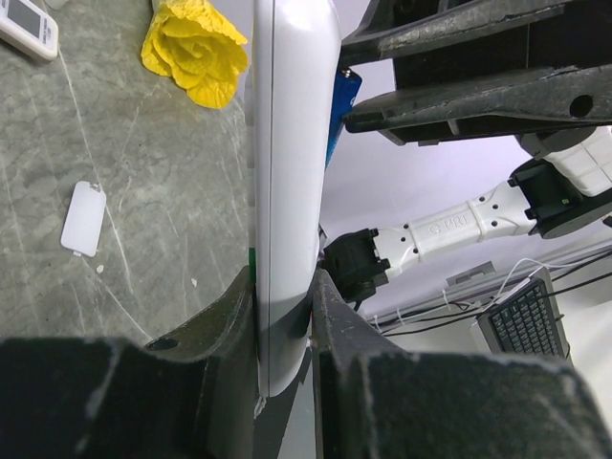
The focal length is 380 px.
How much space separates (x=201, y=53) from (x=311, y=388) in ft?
1.57

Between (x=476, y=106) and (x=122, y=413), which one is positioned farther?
(x=476, y=106)

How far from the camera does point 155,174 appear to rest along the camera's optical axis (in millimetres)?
396

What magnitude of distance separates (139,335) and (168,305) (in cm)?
4.6

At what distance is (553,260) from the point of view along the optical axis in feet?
2.46

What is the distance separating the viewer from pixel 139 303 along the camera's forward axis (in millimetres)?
310

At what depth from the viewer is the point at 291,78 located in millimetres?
75

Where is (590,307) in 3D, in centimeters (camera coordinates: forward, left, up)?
(83.8, -64.7, -17.1)

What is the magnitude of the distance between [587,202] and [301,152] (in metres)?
0.47

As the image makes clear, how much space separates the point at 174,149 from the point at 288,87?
0.41 meters

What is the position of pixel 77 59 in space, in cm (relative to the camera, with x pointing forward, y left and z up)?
(36.2, 22.2, 16.9)

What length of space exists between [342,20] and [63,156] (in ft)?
1.90

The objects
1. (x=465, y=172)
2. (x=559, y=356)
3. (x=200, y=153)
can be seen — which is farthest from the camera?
(x=559, y=356)

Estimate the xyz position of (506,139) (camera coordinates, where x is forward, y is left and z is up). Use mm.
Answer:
(701, -381, 175)

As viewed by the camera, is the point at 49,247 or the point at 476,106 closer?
the point at 476,106

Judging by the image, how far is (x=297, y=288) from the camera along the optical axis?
110 millimetres

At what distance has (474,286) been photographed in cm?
79.2

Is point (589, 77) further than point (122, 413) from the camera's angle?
Yes

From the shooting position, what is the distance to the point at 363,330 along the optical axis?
0.09m

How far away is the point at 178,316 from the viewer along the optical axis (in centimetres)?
34.3

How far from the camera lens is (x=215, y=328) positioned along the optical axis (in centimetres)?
8.8

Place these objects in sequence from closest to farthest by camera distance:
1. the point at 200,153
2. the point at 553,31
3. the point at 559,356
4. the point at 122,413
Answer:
1. the point at 122,413
2. the point at 553,31
3. the point at 200,153
4. the point at 559,356

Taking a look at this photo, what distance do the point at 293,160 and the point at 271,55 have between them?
0.02m
